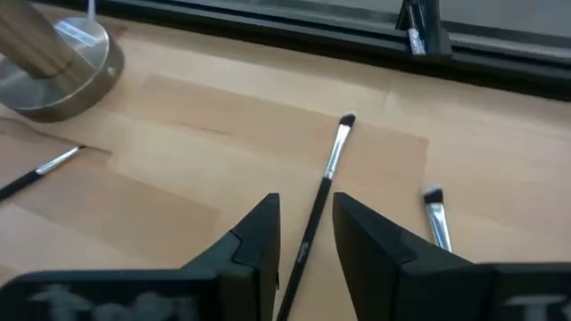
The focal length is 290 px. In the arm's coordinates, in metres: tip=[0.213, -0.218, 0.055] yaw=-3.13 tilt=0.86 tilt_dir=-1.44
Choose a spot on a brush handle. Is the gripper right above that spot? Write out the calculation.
Brush handle: at (318, 200)
Going straight down, the gripper lands at: (319, 245)
Error right in the image ~ 0.001 m
Error up in the image ~ 0.027 m
Image right, in the arm's axes = (cos(yaw), sin(yaw)) = (cos(-3.13), sin(-3.13)) = (-1.000, -0.012)
Image up, in the arm's axes = (-sin(yaw), cos(yaw)) = (0.012, -1.000)
Move = error right * image right + error up * image up = 0.001 * (-1.000, -0.012) + 0.027 * (0.012, -1.000) = (-0.001, -0.027) m
New position = tip + move = (0.213, -0.218) + (-0.001, -0.027) = (0.212, -0.245) m
Distance to move = sqrt((-0.001)**2 + (-0.027)**2) = 0.027 m
Lined up (within 0.02 m)? 0.027 >= 0.02, so no
